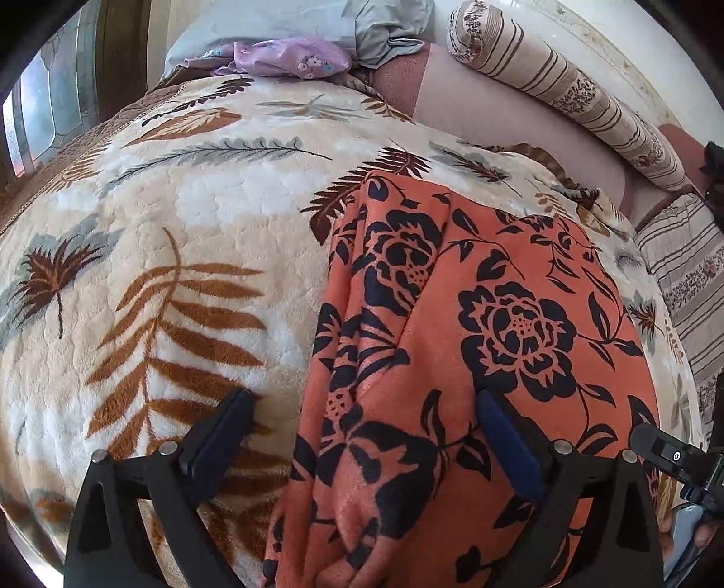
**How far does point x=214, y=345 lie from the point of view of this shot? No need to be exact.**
12 centimeters

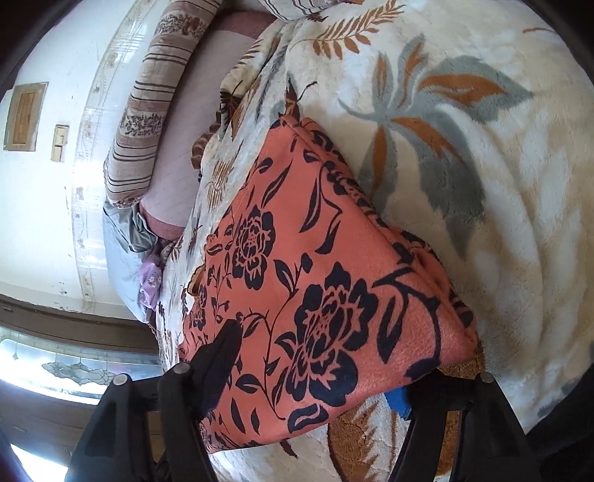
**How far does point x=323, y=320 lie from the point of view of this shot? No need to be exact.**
11 centimeters

